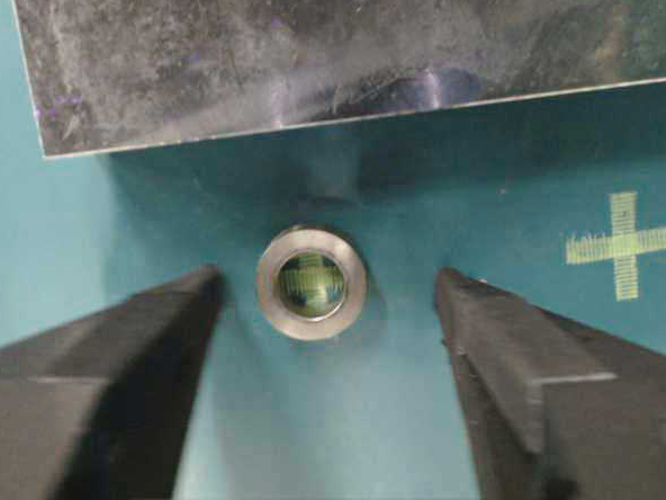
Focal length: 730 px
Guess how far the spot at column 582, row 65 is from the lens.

5.3 in

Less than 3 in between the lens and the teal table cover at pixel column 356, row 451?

no

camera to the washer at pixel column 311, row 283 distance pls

6.6 in

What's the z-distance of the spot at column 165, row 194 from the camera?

6.5 in

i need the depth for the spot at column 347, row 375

6.8 in

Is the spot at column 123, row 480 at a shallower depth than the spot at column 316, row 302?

yes

